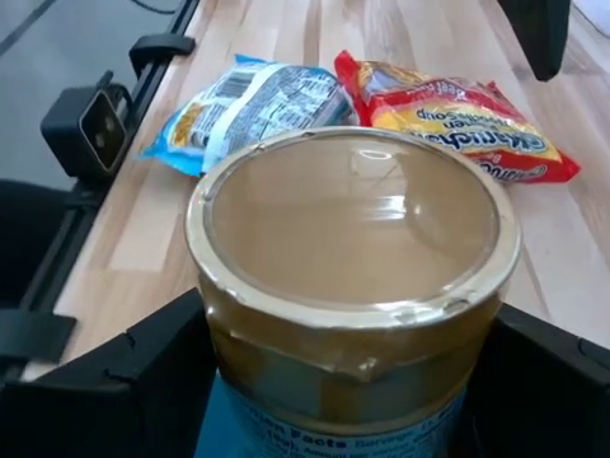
Pixel <295, 98> is how far from the camera? (in cm) Round it. Format: JSON
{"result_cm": 29}
Pixel <484, 279> is how far from the camera? (in cm) Round it. Format: JSON
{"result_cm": 7}
Pixel <367, 78> is how far from the camera? (in cm) Round it. Format: JSON
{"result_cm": 28}
Pixel <17, 172> is how far from the camera? (in cm) Round it. Format: JSON
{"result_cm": 146}
Pixel <511, 48> is how far from the camera? (in cm) Round it. Format: JSON
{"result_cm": 40}
Pixel <172, 396> is how far from the camera? (in cm) Round it. Format: JSON
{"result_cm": 7}
What distance separates pixel <92, 28> from the camera? (in cm) Round it. Format: JSON
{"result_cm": 213}
